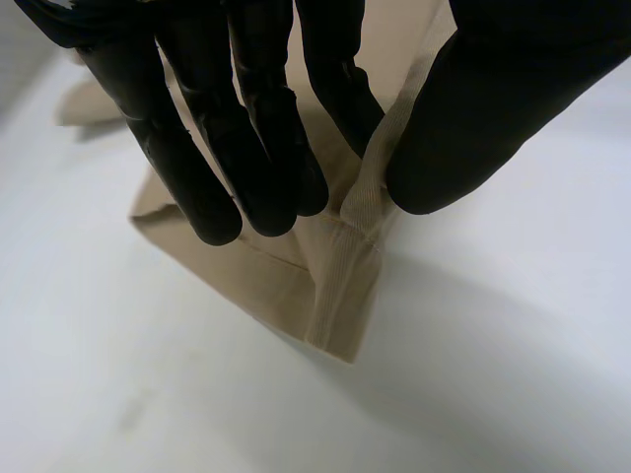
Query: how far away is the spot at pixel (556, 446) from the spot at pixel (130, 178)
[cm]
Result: 34.4 cm
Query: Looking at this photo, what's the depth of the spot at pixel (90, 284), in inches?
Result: 11.7 in
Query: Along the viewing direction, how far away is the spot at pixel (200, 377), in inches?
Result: 8.5 in
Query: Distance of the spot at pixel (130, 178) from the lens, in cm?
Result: 33.6 cm
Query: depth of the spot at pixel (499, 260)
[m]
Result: 0.185 m
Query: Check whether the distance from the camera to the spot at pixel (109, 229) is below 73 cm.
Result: Yes
